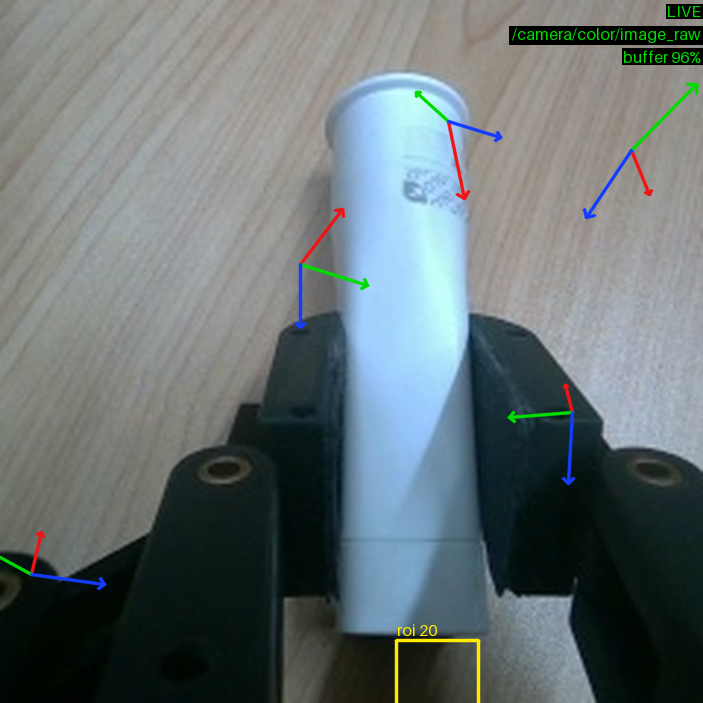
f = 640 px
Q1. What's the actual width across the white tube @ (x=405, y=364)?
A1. 0.7 inches

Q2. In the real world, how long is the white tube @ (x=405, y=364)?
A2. 3.1 inches

